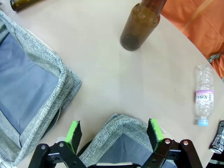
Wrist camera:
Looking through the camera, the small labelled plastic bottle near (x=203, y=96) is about 270 millimeters away.
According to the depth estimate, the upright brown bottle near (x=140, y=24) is 197 millimeters from the camera.
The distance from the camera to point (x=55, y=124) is 242 millimeters.
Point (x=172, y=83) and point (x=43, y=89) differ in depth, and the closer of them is point (x=43, y=89).
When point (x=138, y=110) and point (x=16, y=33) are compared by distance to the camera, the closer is point (x=16, y=33).
